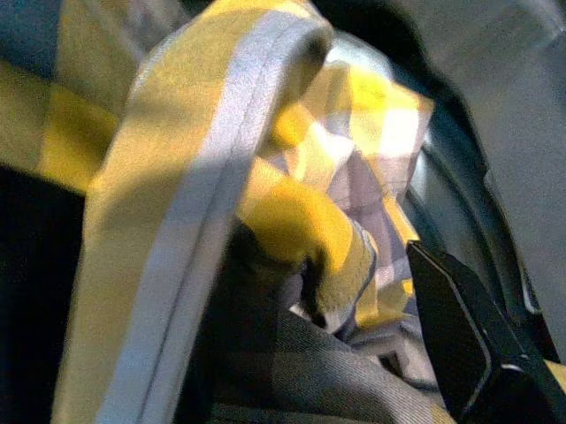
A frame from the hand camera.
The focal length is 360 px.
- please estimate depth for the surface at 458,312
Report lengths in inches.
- Depth: 3.1 in.
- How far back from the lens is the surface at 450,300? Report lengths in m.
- The surface at 450,300 sits about 0.083 m away.
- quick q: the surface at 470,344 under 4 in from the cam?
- yes
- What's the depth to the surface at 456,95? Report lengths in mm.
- About 274 mm from the camera.
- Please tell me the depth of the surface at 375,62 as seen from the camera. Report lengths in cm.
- Maybe 26.3 cm.
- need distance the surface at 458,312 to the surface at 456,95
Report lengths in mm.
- Just about 241 mm.
